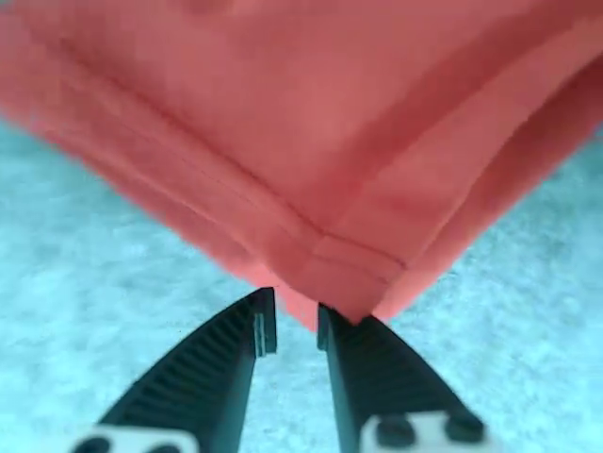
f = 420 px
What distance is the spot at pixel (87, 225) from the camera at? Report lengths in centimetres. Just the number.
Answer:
13.3
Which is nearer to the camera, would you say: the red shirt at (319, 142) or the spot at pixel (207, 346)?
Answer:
spot at pixel (207, 346)
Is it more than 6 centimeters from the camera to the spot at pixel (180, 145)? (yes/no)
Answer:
Yes
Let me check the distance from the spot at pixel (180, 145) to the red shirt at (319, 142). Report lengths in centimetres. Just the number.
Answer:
4.0
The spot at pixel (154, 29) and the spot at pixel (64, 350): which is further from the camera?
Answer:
spot at pixel (64, 350)
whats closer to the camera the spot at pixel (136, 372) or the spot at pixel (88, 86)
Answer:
spot at pixel (88, 86)
